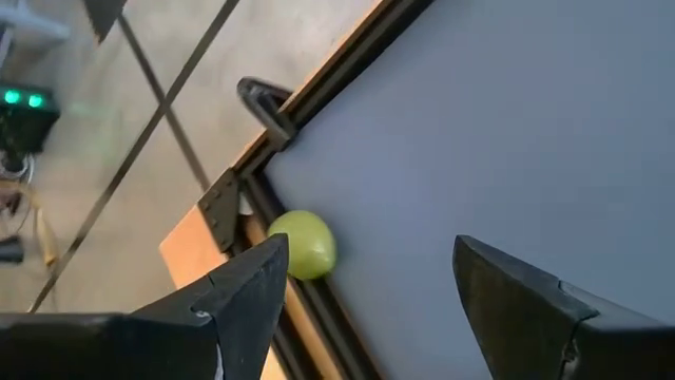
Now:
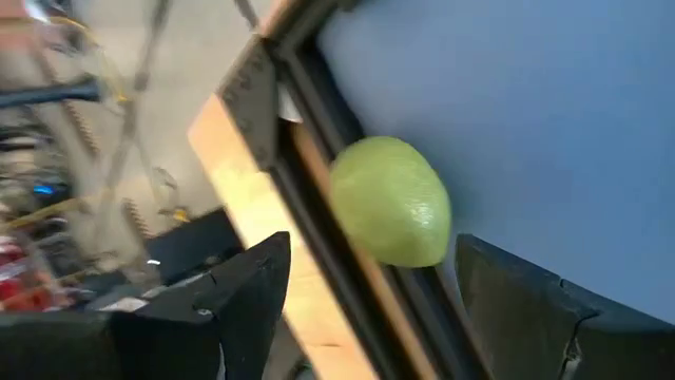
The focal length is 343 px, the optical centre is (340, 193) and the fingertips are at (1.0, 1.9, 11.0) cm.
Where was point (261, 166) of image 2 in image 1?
[222, 248]
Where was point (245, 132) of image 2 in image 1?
[213, 228]
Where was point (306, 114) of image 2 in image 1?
[256, 208]
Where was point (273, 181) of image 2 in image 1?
[229, 257]
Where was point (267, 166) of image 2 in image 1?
[227, 246]
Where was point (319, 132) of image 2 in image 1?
[263, 216]
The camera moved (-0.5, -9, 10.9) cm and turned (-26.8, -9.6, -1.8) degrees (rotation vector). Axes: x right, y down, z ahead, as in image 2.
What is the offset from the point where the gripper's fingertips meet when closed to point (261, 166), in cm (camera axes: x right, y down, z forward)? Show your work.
In image 1: (222, 248)
Lens distortion: small
Corrected for the turn = (222, 248) rotated by (26.8, 9.6, 1.8) degrees = (282, 81)
Disparity in y = 81 − 166 = -85 px
Pixels from centre = 81 − 193 = -112 px
Depth = (focal length × move down − pixels from centre × move ahead) / disparity = (343 × (-9) − (-112) × 10.9) / (-85) = (-3087 − (-1220.8)) / (-85) = -1866.2 / (-85) = 22.0 cm
Right of the camera = (x − centre x) × depth / focal length = (261 − 340) × 22.0 / 343 = -5.1 cm
Down from the camera = (y − centre y) × depth / focal length = (166 − 193) × 22.0 / 343 = -1.7 cm
From the fingertips = (right, down, depth) − fingertips = (-5.1, -1.7, 22.0) − (1.0, 1.9, 11.0) = (-6.1, -3.6, 11.0) cm
If I closed now, would that point be between the fingertips? no
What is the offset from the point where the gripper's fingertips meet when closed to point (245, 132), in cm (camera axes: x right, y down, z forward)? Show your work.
In image 1: (213, 228)
Lens distortion: small
Corrected for the turn = (213, 228) rotated by (26.8, 9.6, 1.8) degrees = (271, 60)
Disparity in y = 60 − 132 = -72 px
Pixels from centre = 60 − 193 = -133 px
Depth = (focal length × move down − pixels from centre × move ahead) / disparity = (343 × (-9) − (-133) × 10.9) / (-72) = (-3087 − (-1449.7)) / (-72) = -1637.3 / (-72) = 22.7 cm
Right of the camera = (x − centre x) × depth / focal length = (245 − 340) × 22.7 / 343 = -6.3 cm
Down from the camera = (y − centre y) × depth / focal length = (132 − 193) × 22.7 / 343 = -4.0 cm
From the fingertips = (right, down, depth) − fingertips = (-6.3, -4.0, 22.7) − (1.0, 1.9, 11.0) = (-7.3, -5.9, 11.7) cm
If I closed now, would that point be between the fingertips? no
